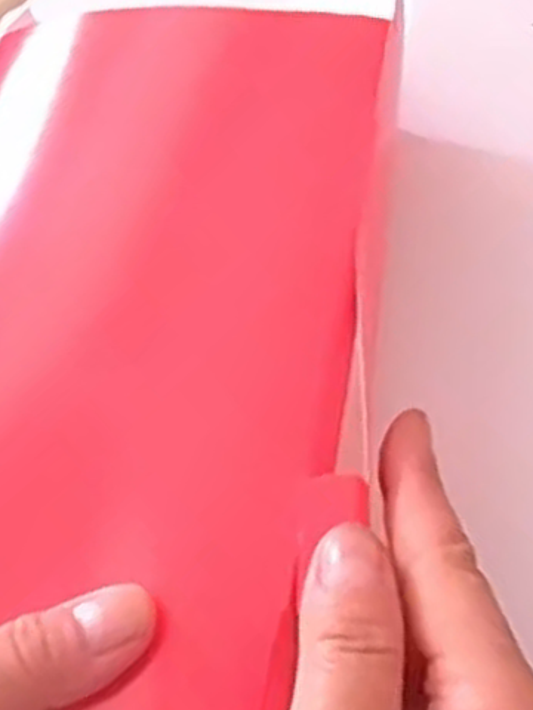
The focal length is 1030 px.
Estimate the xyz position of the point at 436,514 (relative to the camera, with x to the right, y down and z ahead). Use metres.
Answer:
(0.037, 0.035, 0.234)

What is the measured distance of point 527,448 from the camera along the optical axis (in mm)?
339

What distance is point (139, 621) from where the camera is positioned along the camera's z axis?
22.4 cm

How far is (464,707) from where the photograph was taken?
205 mm

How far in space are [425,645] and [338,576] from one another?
0.022m

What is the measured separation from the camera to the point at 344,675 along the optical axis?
203 mm

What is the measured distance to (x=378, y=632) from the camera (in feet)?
0.686

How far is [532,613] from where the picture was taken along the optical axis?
0.324 m

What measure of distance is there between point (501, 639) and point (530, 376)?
143 millimetres

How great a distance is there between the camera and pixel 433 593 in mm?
223

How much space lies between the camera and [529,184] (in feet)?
1.152

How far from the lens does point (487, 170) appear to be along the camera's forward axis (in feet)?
1.150

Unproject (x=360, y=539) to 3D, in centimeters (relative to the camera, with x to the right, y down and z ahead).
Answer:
(2.0, 3.9, 22.5)

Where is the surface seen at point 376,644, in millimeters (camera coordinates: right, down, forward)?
(21, 56, 207)
